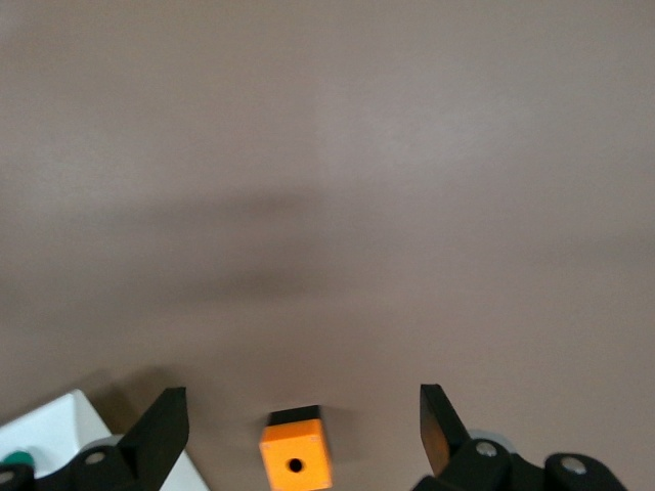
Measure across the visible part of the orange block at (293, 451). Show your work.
Physical span ≈ 8.1 cm
Endpoints: (262, 456), (327, 446)
Span in pixels = √((327 − 262)² + (456 − 446)²) = 66 px
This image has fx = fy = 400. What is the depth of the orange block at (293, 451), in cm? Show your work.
Depth = focal length × physical span ÷ span in pixels = 400 × 8.1 ÷ 66 = 49.1 cm
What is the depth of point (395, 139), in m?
0.467
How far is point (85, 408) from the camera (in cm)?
45.4
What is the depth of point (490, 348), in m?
0.516
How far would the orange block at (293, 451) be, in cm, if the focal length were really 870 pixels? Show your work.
Depth = focal length × physical span ÷ span in pixels = 870 × 8.1 ÷ 66 = 106.8 cm
